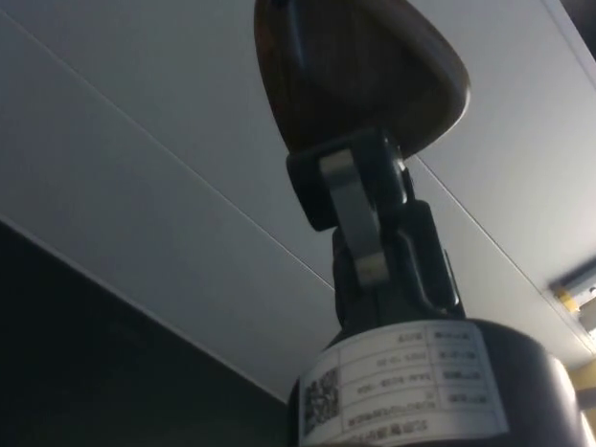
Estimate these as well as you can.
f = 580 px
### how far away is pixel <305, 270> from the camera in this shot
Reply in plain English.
From the lens, pixel <305, 270> is about 5.0 feet away.

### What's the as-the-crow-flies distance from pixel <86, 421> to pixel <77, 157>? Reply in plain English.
In the real scene, pixel <86, 421> and pixel <77, 157> are separated by 2.0 feet, point to point.

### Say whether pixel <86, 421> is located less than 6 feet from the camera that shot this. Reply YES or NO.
YES

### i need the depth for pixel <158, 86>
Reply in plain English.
Looking through the camera, pixel <158, 86> is about 4.1 feet away.

